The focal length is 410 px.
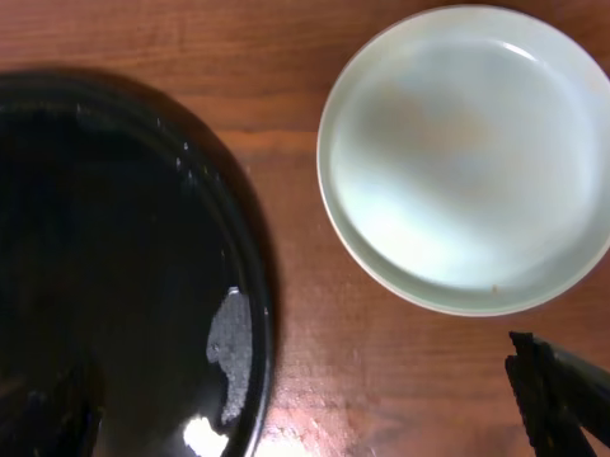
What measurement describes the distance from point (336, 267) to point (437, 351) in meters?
0.08

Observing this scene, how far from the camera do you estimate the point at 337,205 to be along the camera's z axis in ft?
0.86

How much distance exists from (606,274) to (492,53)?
15.8cm

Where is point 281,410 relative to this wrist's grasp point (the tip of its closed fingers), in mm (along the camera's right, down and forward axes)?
(-13, 85, 175)

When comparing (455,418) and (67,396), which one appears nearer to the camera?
(67,396)

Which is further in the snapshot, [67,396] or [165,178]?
[165,178]

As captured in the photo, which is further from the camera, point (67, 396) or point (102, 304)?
point (102, 304)

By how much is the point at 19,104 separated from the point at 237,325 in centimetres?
22.4

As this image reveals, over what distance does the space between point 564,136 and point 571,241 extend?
68 millimetres

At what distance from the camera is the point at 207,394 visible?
0.27 meters

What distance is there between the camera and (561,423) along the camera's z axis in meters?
0.08

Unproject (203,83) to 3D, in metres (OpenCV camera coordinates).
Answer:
(-0.072, -0.104, 0.291)

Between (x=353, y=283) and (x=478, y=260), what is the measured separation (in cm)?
8.0

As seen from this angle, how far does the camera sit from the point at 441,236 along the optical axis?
0.27m

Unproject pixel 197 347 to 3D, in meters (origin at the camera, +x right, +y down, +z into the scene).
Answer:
(-0.072, 0.079, 0.274)

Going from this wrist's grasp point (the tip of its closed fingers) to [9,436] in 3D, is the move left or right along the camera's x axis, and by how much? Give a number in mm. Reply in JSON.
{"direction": "left", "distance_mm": 46}

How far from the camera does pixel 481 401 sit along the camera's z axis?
0.26 metres

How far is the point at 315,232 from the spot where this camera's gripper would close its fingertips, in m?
0.19

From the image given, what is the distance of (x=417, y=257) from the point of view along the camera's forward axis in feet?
0.88

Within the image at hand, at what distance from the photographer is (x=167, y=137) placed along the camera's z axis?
0.919ft

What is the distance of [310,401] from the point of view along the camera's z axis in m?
0.27

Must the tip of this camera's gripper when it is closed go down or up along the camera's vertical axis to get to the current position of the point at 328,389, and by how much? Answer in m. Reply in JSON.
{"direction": "down", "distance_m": 0.070}

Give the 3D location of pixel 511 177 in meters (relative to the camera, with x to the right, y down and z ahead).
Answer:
(0.134, -0.033, 0.268)

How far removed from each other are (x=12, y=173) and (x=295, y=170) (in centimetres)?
20.6

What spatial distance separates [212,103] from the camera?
0.29m
